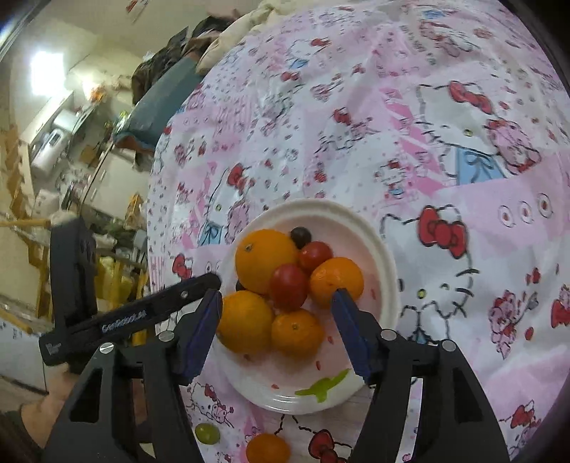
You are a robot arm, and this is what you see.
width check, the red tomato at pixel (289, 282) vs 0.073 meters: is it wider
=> No
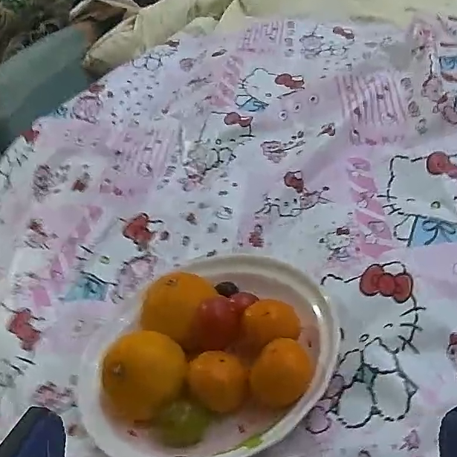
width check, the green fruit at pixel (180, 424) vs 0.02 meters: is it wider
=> Yes
